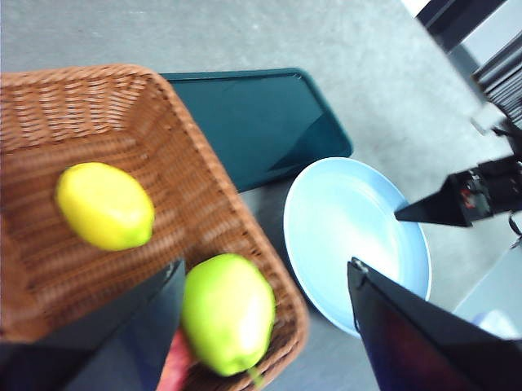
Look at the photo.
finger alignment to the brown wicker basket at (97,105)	Left by 16 centimetres, up by 3 centimetres
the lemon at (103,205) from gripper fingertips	18 centimetres
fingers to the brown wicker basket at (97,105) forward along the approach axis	23 centimetres
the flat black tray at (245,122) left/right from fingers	Left by 3 centimetres
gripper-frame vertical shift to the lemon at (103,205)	Down by 3 centimetres
